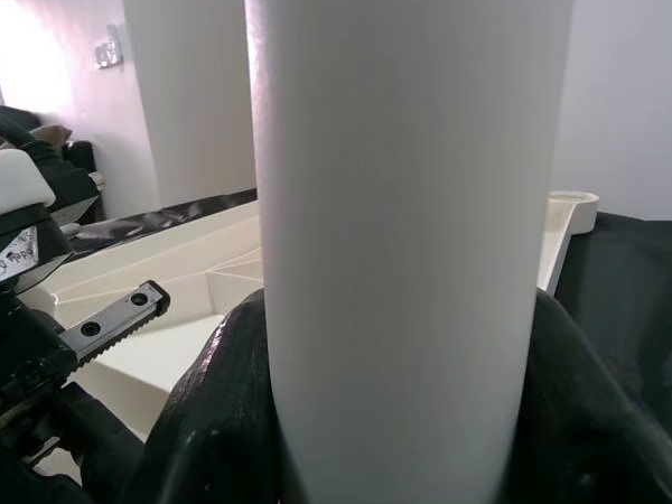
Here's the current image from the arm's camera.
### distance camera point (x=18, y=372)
Estimated at 12.6 cm.

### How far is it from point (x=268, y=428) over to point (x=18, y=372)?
About 10.4 cm.

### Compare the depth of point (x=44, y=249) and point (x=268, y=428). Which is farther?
Point (x=44, y=249) is farther.

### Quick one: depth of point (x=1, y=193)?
It's 11.0 cm away.

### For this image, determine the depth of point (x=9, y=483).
Roughly 12.2 cm.

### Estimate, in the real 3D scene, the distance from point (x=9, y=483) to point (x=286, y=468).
10.5 cm

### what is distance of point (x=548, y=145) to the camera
It's 6.4 cm away.

